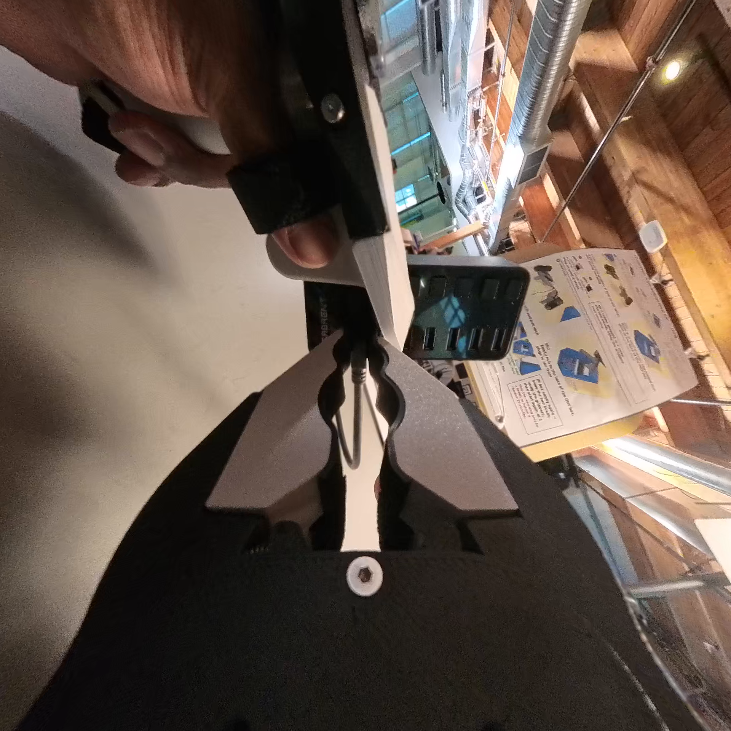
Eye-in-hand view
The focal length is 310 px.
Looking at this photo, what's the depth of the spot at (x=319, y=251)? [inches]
about 4.6 in
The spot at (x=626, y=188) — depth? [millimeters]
about 3413 mm
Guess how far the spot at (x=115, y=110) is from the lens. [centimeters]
about 11.3 cm
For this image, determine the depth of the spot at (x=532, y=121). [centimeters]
about 336.0 cm
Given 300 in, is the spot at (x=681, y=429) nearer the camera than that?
yes
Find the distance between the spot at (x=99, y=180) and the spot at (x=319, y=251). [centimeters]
about 11.7 cm
